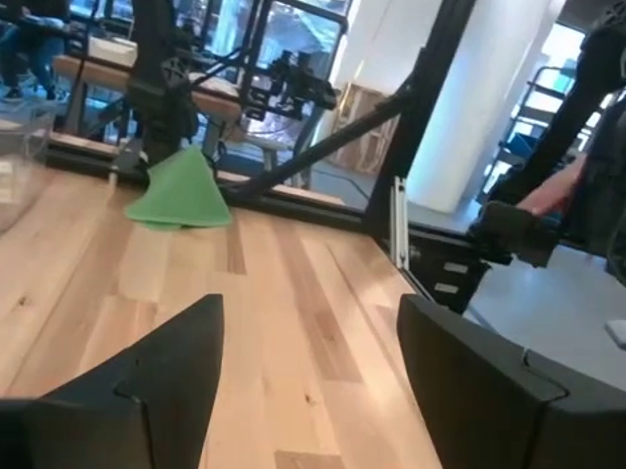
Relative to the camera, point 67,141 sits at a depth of 69.2 centimeters.
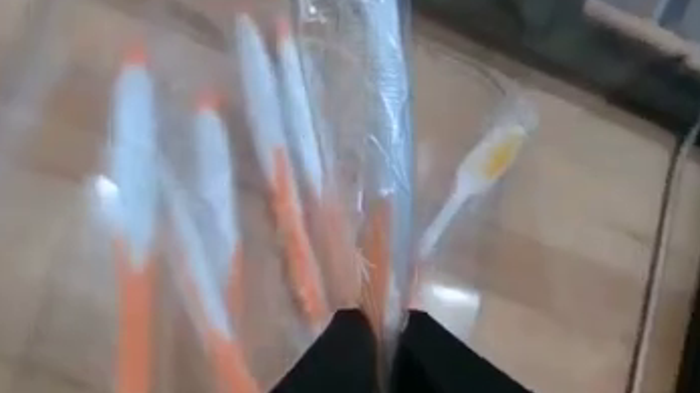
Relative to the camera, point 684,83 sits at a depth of 27.9 centimeters.
